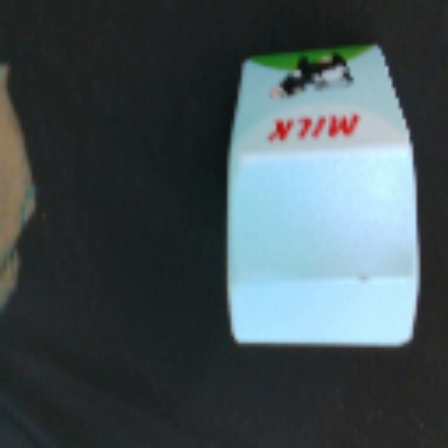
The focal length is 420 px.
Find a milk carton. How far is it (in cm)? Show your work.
Position in the image: (323, 194)
Opposite edges: (229, 196), (414, 196)
Apparent size = 414 - 229 = 185 px
Actual size: about 5.0 cm
Distance = focal length * actual size / apparent size = 420 * 5.0 / 185 = 11.4 cm
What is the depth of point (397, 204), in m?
0.12
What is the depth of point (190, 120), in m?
0.16
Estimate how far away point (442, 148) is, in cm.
17.0
